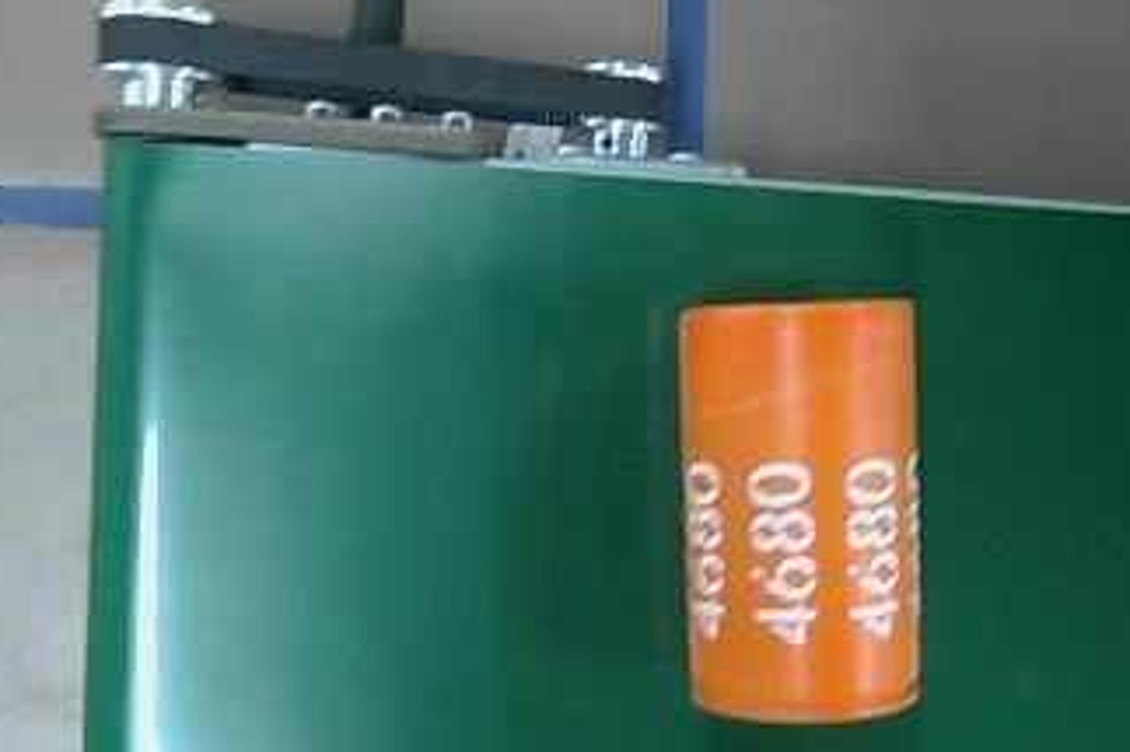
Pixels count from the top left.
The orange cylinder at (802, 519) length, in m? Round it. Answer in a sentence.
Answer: Lengthwise, the orange cylinder at (802, 519) comes in at around 0.08 meters.
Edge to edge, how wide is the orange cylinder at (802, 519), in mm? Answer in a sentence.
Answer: The breadth of the orange cylinder at (802, 519) is about 46 millimeters.
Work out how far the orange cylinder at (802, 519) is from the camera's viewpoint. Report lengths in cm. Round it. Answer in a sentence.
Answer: The camera is separated from the orange cylinder at (802, 519) by 31 centimeters.
